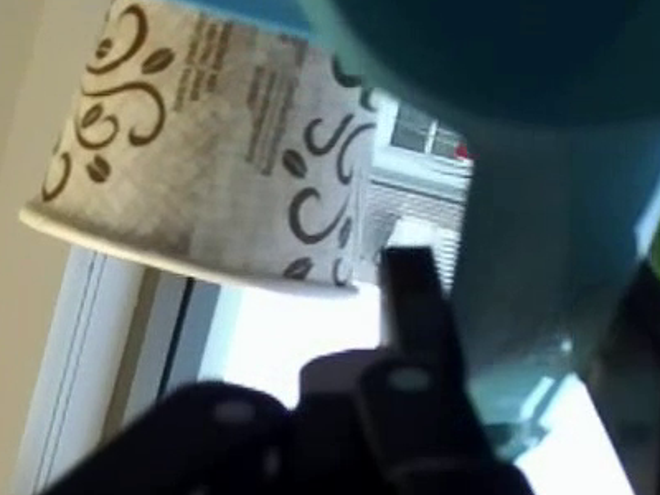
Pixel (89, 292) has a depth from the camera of 167.8cm.
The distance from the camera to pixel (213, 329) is 175.3cm.
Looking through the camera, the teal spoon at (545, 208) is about 13.7cm away.
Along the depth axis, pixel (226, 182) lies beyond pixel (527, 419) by 11.4cm.
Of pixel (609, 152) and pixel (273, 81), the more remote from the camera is pixel (273, 81).
